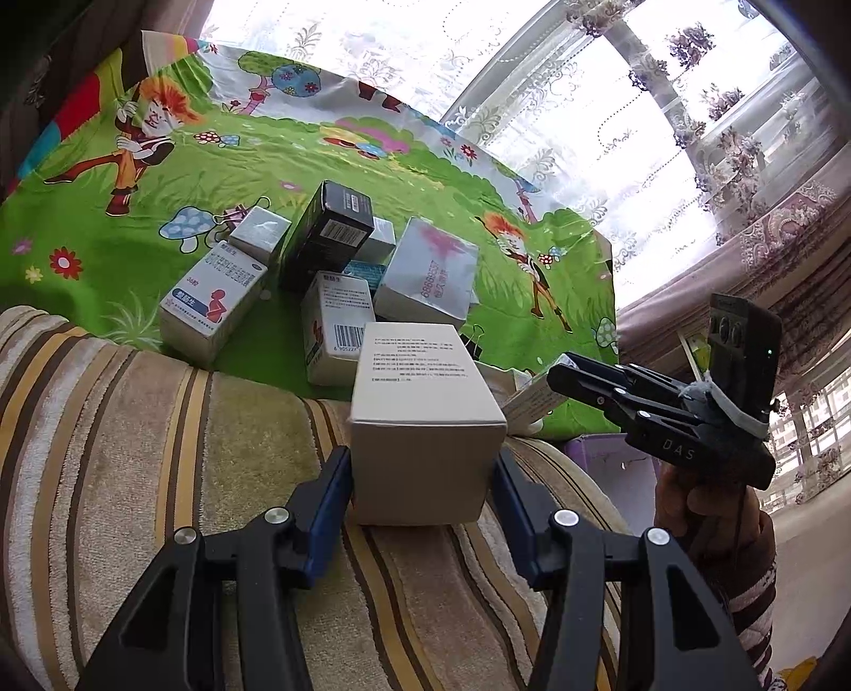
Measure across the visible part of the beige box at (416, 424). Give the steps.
Actual size ~ 4.9 cm
Endpoints: (350, 424), (506, 424)
Size in the image = 506 - 350 = 156 px
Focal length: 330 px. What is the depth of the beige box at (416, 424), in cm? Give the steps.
Distance from the camera = focal length * actual size / size in the image = 330 * 4.9 / 156 = 10.4 cm
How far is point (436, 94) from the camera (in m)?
0.537
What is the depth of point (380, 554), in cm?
10.8
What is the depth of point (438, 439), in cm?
10.0
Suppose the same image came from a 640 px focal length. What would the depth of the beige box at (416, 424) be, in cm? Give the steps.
Distance from the camera = focal length * actual size / size in the image = 640 * 4.9 / 156 = 20.1 cm
